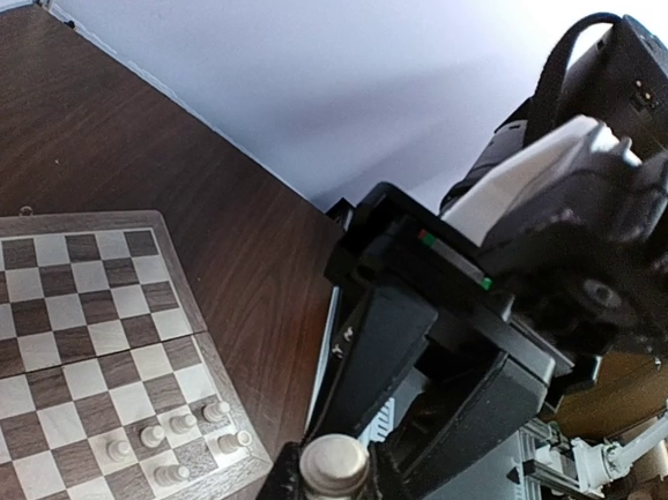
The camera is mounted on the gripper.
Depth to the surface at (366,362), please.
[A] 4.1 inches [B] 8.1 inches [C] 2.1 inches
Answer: [A]
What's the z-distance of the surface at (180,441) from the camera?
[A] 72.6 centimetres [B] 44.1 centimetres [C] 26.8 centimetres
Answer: [C]
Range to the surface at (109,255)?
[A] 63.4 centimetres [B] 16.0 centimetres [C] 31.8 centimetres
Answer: [C]
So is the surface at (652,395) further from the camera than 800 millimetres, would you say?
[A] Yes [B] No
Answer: [A]
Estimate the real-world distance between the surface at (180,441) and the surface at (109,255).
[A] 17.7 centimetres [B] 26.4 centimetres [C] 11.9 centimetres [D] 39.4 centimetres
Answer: [A]
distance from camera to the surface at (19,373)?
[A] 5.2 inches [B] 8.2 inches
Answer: [B]
